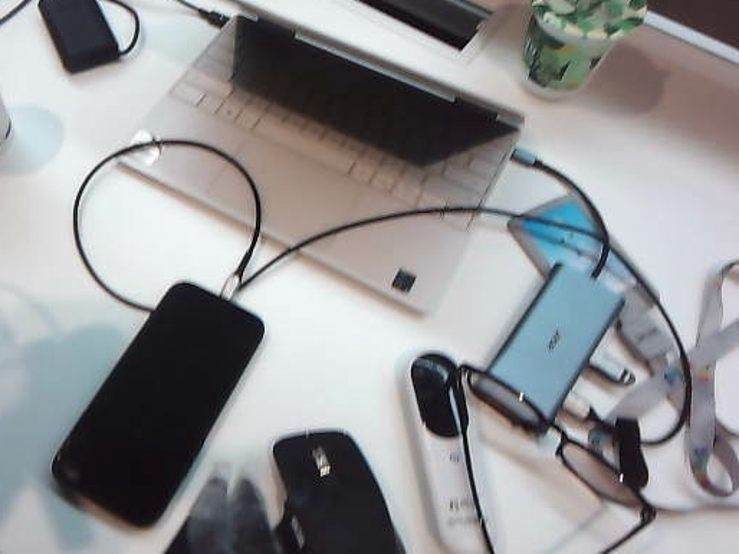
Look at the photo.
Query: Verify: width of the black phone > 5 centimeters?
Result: Yes
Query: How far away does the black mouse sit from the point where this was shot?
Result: 39.0 centimeters
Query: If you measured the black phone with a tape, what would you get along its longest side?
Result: 16.0 centimeters
